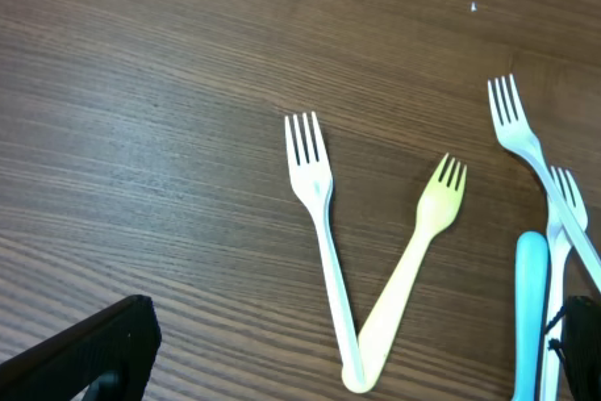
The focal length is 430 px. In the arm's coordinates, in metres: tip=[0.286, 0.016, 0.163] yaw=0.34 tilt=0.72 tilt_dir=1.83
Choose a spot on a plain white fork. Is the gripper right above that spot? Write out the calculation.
Plain white fork: pixel (559, 238)
Going straight down, the gripper lands at: (341, 291)
Offset right in the image ≈ 0.142 m
Offset up in the image ≈ 0.033 m
Image right, in the arm's axes = (cos(yaw), sin(yaw)) = (cos(0.34), sin(0.34)) = (0.943, 0.333)
Image up, in the arm's axes = (-sin(yaw), cos(yaw)) = (-0.333, 0.943)
Move = offset right × image right + offset up × image up = 0.142 × (0.943, 0.333) + 0.033 × (-0.333, 0.943) = (0.123, 0.078) m
New position = tip + move = (0.286, 0.016) + (0.123, 0.078) = (0.409, 0.094) m
Distance to move = √(0.123² + 0.078²) = 0.146 m
Lined up (within 0.02 m)? 0.146 ≥ 0.02, so no
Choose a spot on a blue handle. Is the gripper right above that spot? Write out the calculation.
Blue handle: pixel (533, 247)
Going straight down, the gripper lands at: (341, 291)
Offset right in the image ≈ 0.125 m
Offset up in the image ≈ 0.028 m
Image right, in the arm's axes = (cos(yaw), sin(yaw)) = (cos(0.34), sin(0.34)) = (0.943, 0.333)
Image up, in the arm's axes = (-sin(yaw), cos(yaw)) = (-0.333, 0.943)
Move = offset right × image right + offset up × image up = 0.125 × (0.943, 0.333) + 0.028 × (-0.333, 0.943) = (0.109, 0.068) m
New position = tip + move = (0.286, 0.016) + (0.109, 0.068) = (0.395, 0.084) m
Distance to move = √(0.109² + 0.068²) = 0.128 m
Lined up (within 0.02 m)? 0.128 ≥ 0.02, so no
